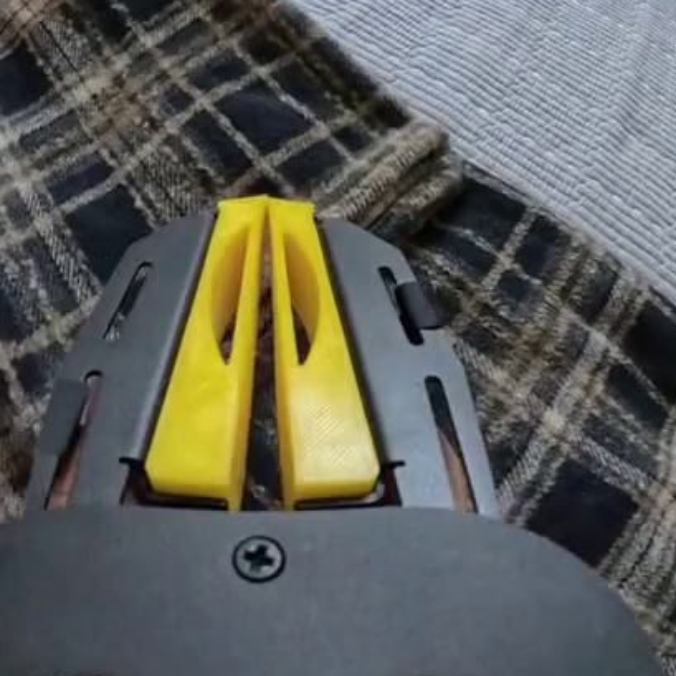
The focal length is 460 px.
The camera sees pixel (83, 551) at a depth of 1.9 in.
Along the camera's viewing axis, pixel (605, 457) is 7.5 in out.
From pixel (605, 457) to pixel (83, 551) it is 8.0 in.
